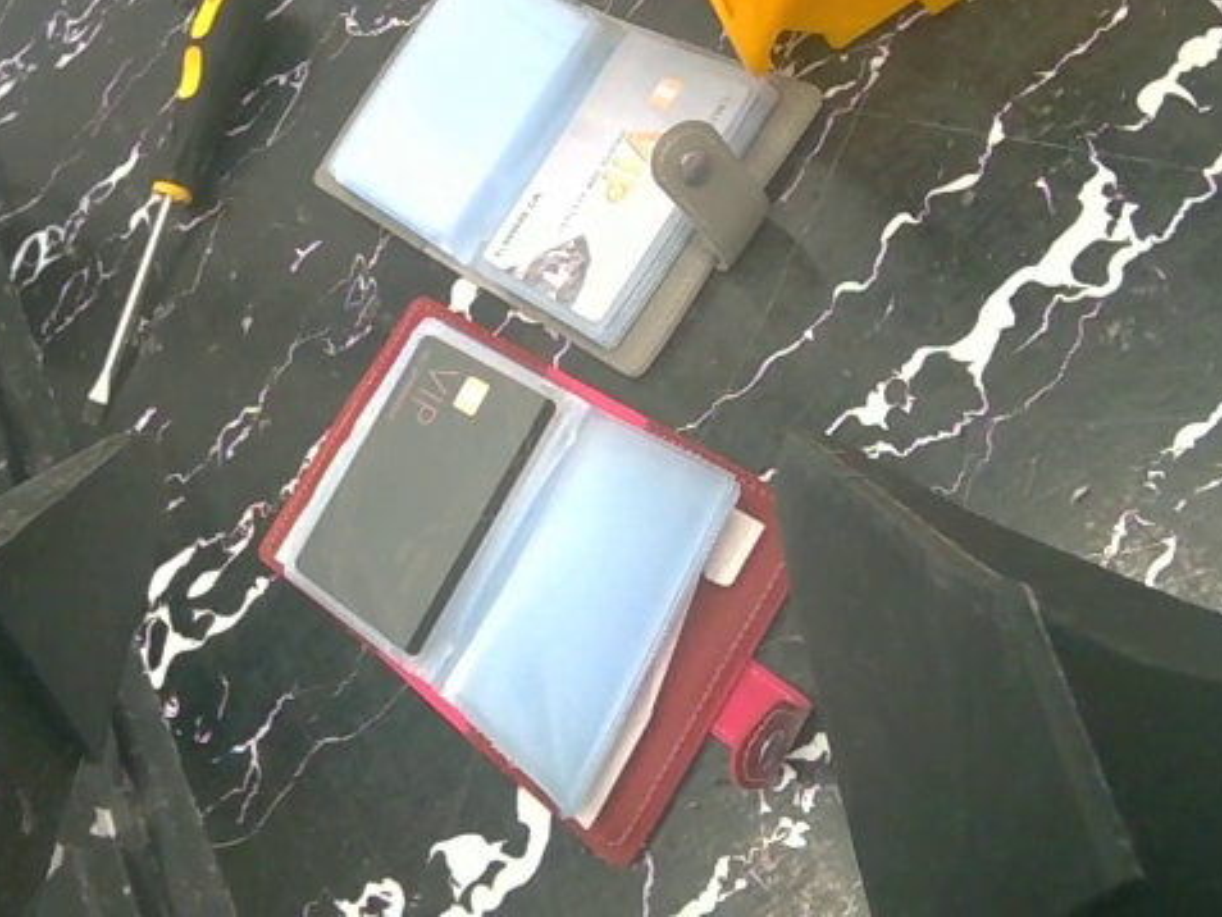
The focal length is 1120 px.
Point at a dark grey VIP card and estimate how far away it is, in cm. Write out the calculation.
Position in the image: (444, 449)
Edge pixels: (349, 609), (488, 366)
Size in the image = sqrt((488 - 349)**2 + (609 - 366)**2) = 280 px
True size ~ 8.5 cm
Distance = focal length * true size / size in the image = 1120 * 8.5 / 280 = 34.0 cm
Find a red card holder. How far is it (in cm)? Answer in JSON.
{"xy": [723, 700], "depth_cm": 28.0}
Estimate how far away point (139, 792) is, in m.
0.376
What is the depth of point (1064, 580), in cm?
9.0
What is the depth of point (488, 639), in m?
0.313
